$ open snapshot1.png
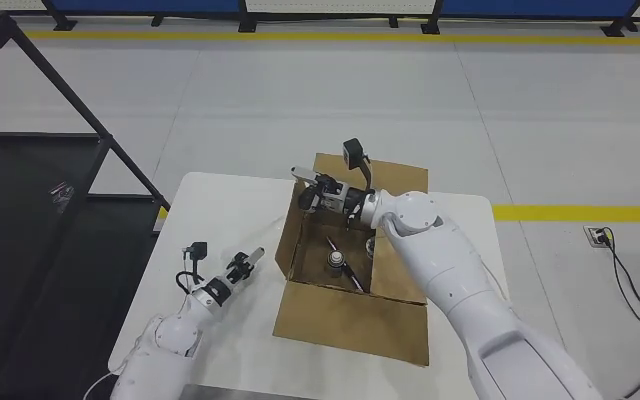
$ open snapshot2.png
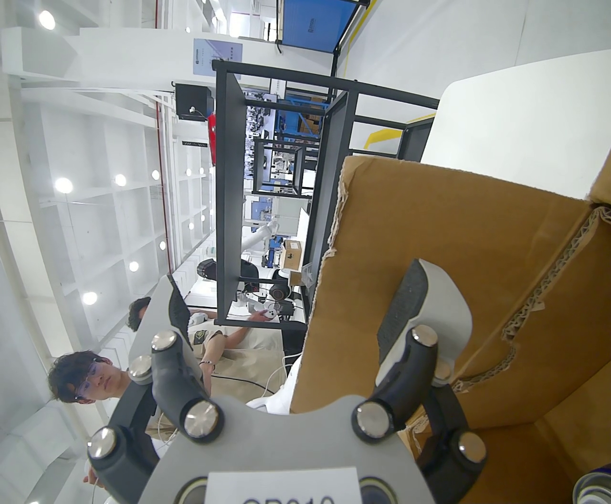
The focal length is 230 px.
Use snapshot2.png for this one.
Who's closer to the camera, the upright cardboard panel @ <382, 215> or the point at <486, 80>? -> upright cardboard panel @ <382, 215>
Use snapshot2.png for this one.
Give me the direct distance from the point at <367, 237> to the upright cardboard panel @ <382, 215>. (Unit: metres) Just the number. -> 0.012
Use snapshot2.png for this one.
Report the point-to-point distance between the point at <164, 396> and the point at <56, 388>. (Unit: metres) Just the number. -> 1.211
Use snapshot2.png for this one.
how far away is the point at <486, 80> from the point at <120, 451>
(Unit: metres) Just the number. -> 0.537
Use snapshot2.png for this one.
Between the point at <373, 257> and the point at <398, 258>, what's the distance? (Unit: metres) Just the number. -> 0.012
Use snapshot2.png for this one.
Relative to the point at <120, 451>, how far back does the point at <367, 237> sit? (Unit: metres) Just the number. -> 0.048
